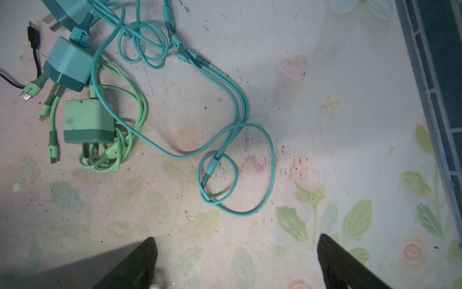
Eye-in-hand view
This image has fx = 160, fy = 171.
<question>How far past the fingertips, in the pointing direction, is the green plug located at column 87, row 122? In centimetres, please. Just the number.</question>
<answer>11.2</answer>
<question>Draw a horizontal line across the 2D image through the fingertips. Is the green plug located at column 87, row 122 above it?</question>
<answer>yes</answer>
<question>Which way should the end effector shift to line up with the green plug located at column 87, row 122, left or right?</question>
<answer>left</answer>
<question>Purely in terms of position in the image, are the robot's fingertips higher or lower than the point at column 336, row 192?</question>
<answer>lower</answer>
